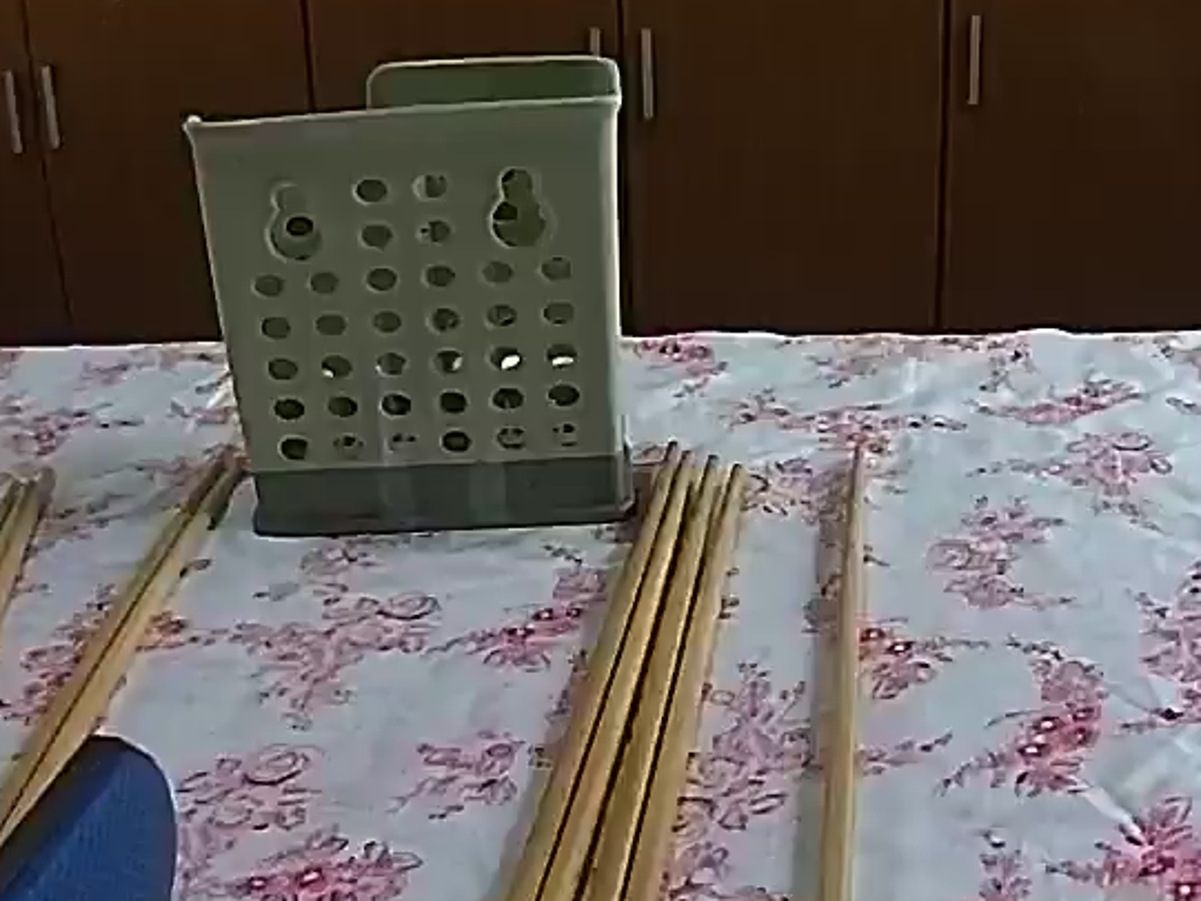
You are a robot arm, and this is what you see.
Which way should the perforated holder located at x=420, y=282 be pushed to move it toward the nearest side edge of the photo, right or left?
left

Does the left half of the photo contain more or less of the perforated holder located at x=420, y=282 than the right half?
more

